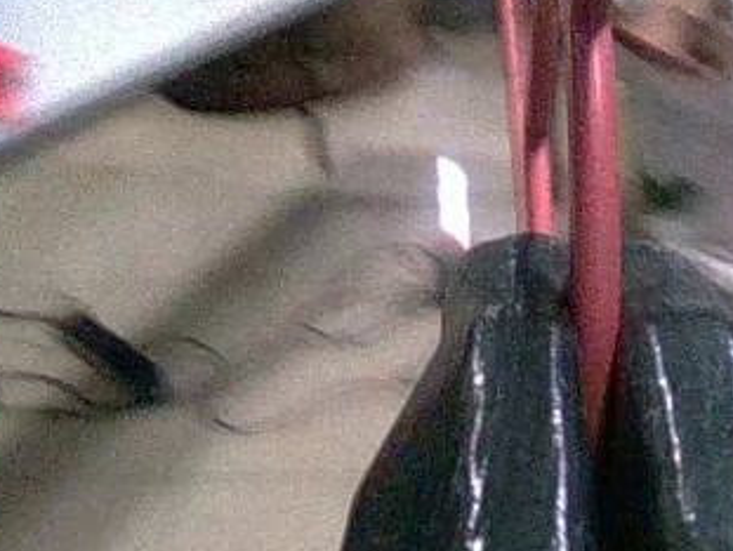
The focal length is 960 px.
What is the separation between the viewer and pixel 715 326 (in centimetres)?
7.1

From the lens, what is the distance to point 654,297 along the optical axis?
0.242ft

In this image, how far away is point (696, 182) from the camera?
822 mm

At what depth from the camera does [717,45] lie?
722 mm

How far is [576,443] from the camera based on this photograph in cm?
6.4

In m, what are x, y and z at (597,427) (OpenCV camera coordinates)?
(0.017, 0.011, 0.072)

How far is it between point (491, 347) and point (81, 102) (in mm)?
649

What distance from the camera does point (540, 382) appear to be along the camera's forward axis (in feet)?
0.220

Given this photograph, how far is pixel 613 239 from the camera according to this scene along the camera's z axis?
0.254ft

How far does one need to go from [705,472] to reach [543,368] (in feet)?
0.043

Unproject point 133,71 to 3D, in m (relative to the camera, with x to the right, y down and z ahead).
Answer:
(-0.169, -0.149, 0.718)

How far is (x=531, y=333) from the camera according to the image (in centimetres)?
7.1
